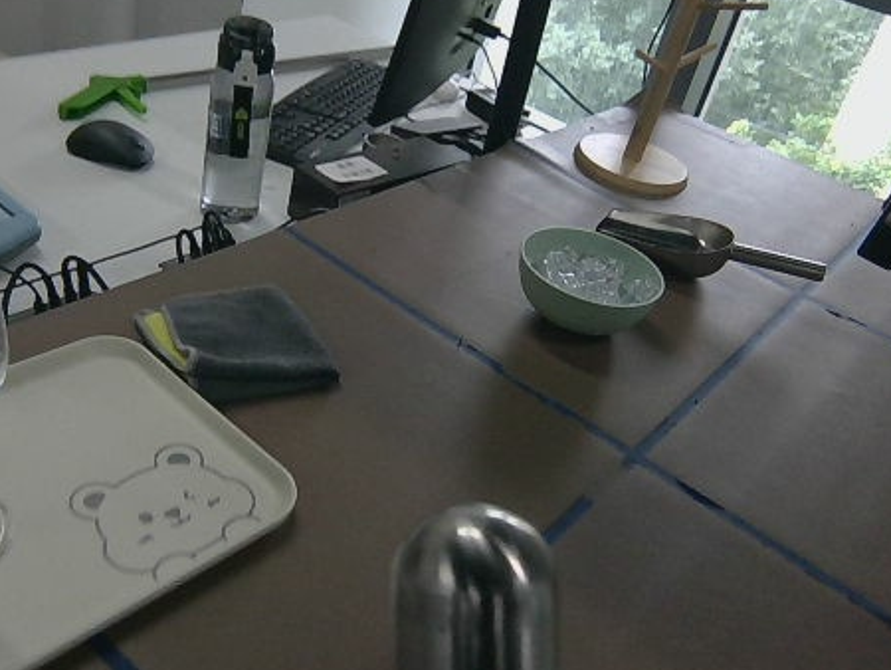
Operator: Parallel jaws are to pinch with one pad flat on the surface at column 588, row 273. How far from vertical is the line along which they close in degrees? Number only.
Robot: 14
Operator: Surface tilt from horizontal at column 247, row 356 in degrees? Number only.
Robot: 7
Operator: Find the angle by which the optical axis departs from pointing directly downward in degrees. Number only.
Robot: 52
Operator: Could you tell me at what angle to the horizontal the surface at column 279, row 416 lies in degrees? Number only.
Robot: 0
